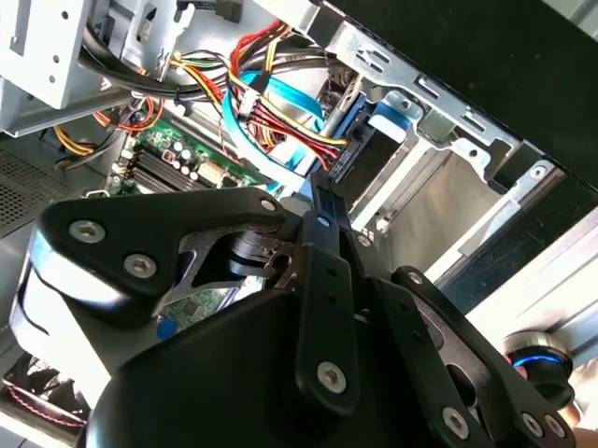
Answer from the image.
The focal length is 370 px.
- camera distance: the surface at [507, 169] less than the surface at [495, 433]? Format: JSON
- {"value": false}
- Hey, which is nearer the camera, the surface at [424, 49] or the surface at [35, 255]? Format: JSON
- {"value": "surface at [35, 255]"}
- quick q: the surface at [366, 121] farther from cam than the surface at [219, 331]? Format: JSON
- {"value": true}
